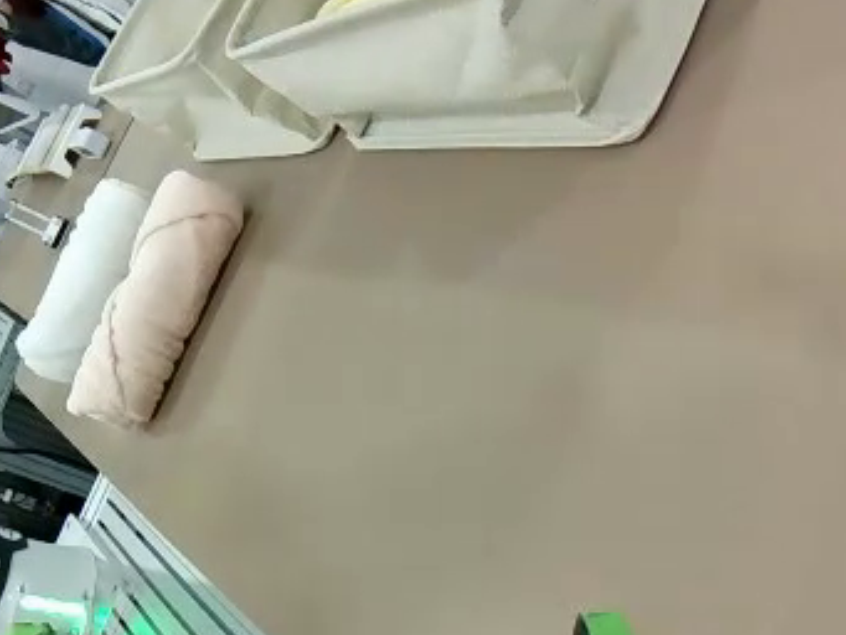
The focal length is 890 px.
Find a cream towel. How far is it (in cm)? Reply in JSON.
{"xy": [192, 224], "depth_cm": 68.6}
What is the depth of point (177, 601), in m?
0.911
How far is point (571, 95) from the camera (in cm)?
38.9
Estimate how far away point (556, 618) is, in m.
0.352
